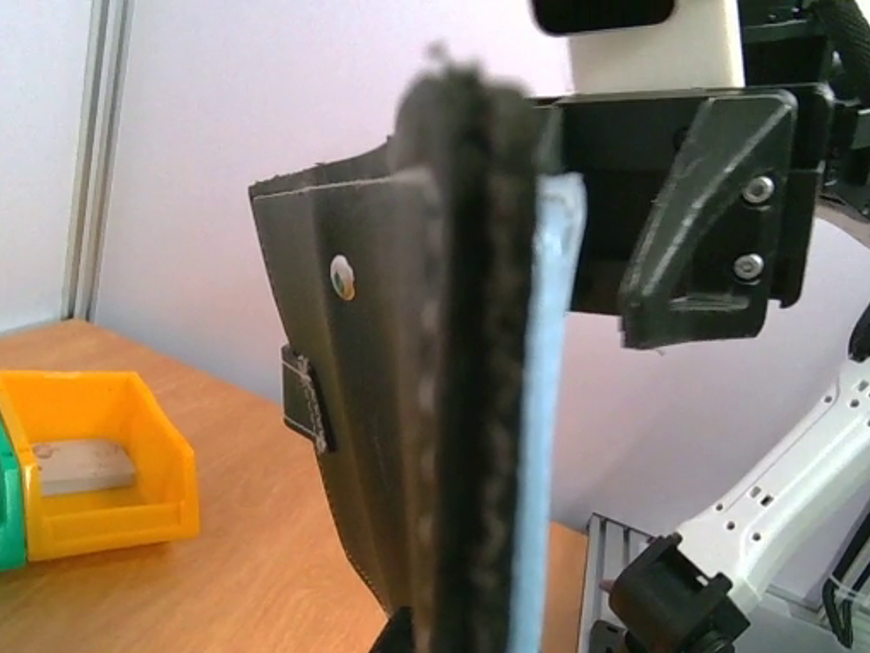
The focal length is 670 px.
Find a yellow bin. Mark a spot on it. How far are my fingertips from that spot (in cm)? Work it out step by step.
Where the fingertips would meet: at (454, 644), depth ≈ 9.5 cm
Yellow bin: at (41, 403), depth ≈ 56.9 cm
Ahead = object depth - fingertip depth = 56.9 - 9.5 = 47.4 cm
Right of the fingertips ≈ -35.0 cm
Down from the fingertips ≈ -3.6 cm
Total distance = sqrt(ahead^2 + right^2 + down^2) = sqrt(47.4^2 + (-35.0)^2 + (-3.6)^2) = 59.0 cm
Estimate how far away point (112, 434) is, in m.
0.61
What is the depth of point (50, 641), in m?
0.43
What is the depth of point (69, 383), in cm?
57.7
